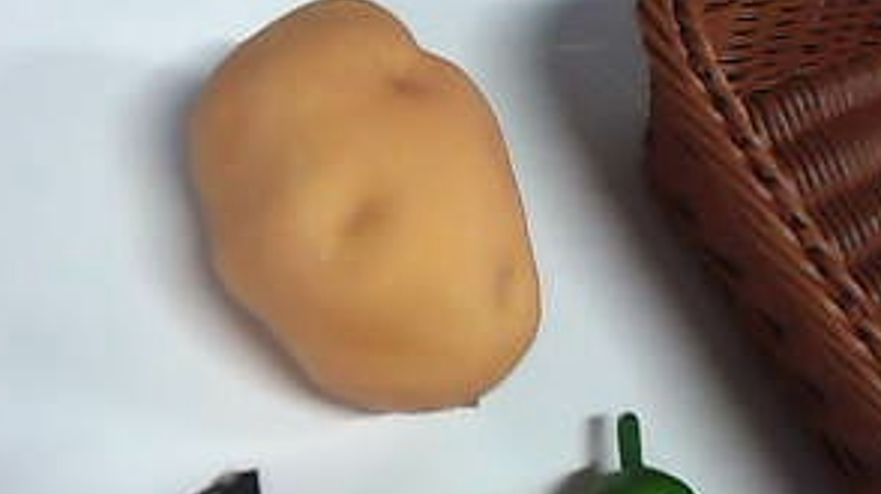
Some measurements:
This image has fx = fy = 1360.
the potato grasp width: 3in
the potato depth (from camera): 11in
